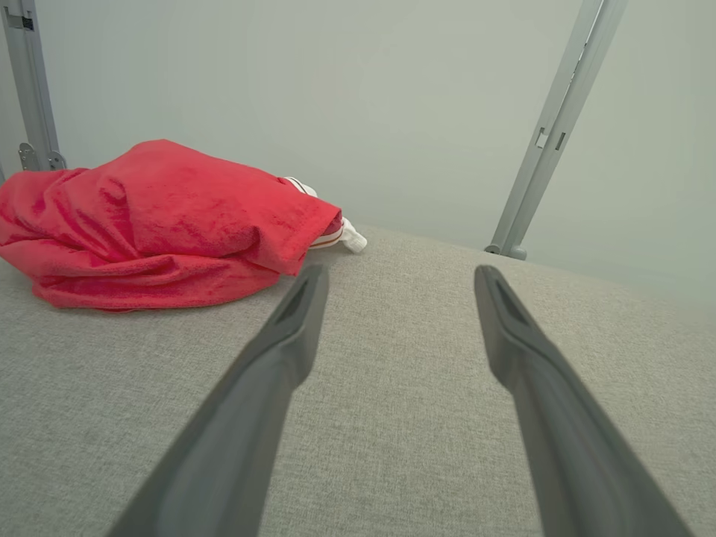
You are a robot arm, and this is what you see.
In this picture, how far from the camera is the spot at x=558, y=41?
The distance between the lens and the spot at x=558, y=41 is 58.5 centimetres.
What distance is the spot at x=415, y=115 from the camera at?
In camera coordinates, the spot at x=415, y=115 has a depth of 68.4 centimetres.
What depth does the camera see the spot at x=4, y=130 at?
The spot at x=4, y=130 lies at roughly 72.6 centimetres from the camera.
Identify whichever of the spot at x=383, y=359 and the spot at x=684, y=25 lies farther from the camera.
In this photo, of the spot at x=383, y=359 and the spot at x=684, y=25, the more distant one is the spot at x=684, y=25.
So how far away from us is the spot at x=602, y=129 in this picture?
The photo places the spot at x=602, y=129 at a depth of 65.3 centimetres.
